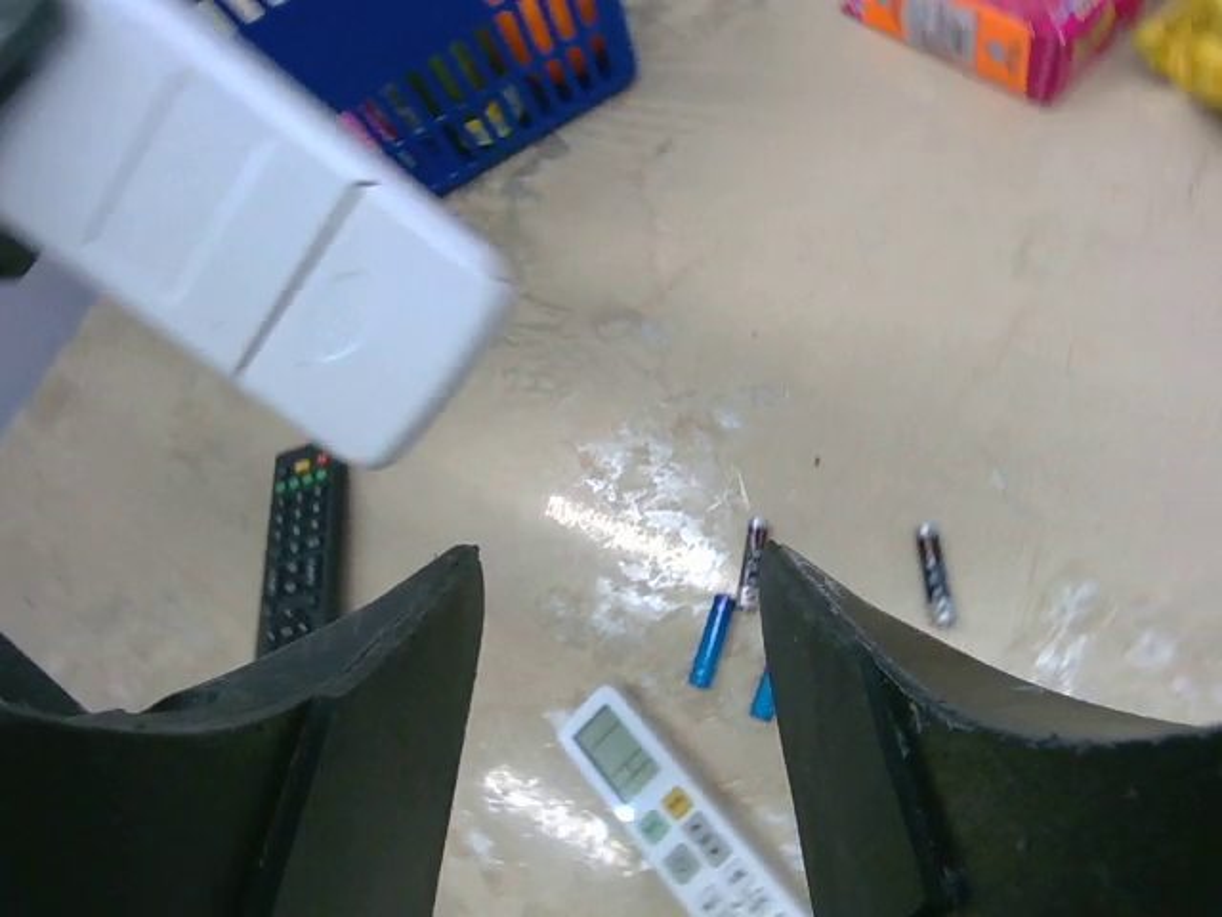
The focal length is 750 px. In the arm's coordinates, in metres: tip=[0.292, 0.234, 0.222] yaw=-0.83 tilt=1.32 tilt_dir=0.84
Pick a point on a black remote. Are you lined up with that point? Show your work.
Black remote: pixel (302, 558)
Spot straight below the gripper: (806, 695)
Error right in the image ≈ -0.263 m
Error up in the image ≈ 0.082 m
Image right, in the arm's axes = (cos(yaw), sin(yaw)) = (cos(-0.83), sin(-0.83)) = (0.675, -0.738)
Image up, in the arm's axes = (-sin(yaw), cos(yaw)) = (0.738, 0.675)
Move = error right * image right + error up * image up = -0.263 * (0.675, -0.738) + 0.082 * (0.738, 0.675) = (-0.117, 0.249) m
Target = tip + move = (0.292, 0.234) + (-0.117, 0.249) = (0.175, 0.483) m
Distance to move = sqrt((-0.117)^2 + 0.249^2) = 0.275 m
Lined up (within 0.02 m)? 0.275 >= 0.02, so no
